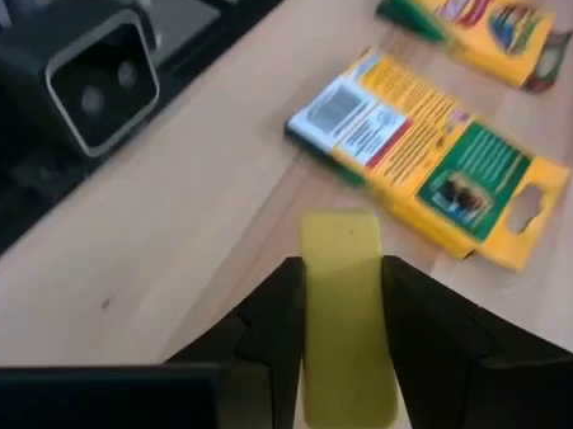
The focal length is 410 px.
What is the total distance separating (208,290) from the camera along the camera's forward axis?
15.6 centimetres

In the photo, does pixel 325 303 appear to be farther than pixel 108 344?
No

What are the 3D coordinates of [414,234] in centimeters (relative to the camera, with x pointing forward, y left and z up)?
(17.5, -5.5, -0.8)

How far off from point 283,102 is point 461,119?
0.285 ft

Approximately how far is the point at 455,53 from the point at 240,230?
0.167m

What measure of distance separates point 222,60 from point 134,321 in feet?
0.445

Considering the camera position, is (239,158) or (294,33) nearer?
(239,158)

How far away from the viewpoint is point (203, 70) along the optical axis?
20.9 cm

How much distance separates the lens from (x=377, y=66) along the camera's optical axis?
20.7 centimetres

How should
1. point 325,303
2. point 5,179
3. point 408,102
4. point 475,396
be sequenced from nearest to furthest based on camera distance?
point 475,396 → point 325,303 → point 5,179 → point 408,102

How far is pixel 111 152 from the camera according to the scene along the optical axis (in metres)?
0.179

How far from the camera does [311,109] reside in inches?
7.45

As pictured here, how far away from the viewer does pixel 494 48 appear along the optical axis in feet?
0.747

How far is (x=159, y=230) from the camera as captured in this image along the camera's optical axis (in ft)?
0.542

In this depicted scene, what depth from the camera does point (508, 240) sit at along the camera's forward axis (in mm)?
164

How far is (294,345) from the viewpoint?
76mm

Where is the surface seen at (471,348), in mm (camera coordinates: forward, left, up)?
(62, -29, -21)

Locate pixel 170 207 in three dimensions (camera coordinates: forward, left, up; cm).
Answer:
(17.1, 4.6, 0.3)

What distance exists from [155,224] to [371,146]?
9.7 cm

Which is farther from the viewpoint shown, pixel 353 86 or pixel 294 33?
pixel 294 33

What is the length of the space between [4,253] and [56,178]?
3.3 centimetres

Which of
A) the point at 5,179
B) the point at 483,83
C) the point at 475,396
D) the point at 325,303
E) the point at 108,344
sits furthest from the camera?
the point at 483,83
